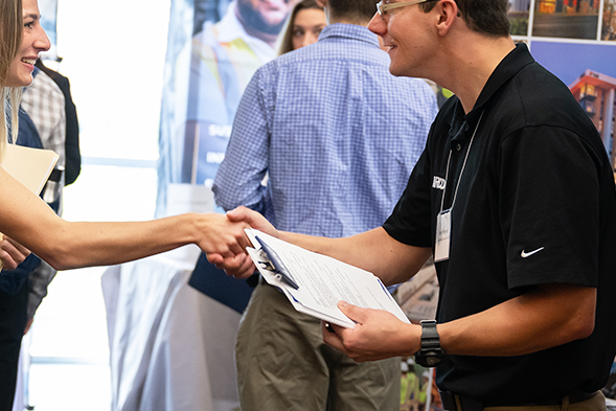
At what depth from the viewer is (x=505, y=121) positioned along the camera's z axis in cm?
161

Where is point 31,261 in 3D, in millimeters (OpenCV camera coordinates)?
(-739, 152, 2682)

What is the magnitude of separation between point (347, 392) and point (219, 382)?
181 cm

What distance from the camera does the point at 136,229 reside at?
185cm

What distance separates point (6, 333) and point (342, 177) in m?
0.99

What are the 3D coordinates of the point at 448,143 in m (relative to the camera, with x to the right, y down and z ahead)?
(0.25, -0.11, 1.84)

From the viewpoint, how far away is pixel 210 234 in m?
1.96

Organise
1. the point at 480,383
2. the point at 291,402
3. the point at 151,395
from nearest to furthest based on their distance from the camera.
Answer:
1. the point at 480,383
2. the point at 291,402
3. the point at 151,395

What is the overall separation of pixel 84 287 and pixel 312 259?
14.2 feet

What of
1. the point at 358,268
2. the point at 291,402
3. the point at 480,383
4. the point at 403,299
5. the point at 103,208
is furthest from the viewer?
the point at 103,208

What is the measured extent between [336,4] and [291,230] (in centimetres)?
63

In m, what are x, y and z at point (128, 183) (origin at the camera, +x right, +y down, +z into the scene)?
(-1.02, -0.12, 5.70)

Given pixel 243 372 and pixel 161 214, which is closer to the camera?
pixel 243 372

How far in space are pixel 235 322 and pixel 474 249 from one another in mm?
2828

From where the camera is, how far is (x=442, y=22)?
174cm

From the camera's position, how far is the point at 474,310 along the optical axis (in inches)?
65.4

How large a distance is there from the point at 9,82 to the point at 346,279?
86cm

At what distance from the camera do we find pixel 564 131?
1563 mm

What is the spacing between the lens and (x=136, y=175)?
572cm

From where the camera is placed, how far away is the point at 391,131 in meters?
2.73

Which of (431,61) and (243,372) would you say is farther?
(243,372)

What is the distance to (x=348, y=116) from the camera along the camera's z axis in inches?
107

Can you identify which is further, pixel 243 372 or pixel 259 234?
pixel 243 372
